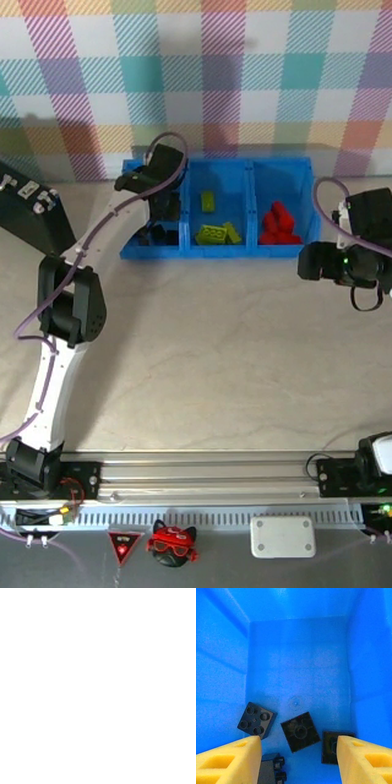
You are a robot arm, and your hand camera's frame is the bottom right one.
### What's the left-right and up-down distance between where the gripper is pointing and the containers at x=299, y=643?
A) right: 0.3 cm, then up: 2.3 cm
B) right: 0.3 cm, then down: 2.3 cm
A

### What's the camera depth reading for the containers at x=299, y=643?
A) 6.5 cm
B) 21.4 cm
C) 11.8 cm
B

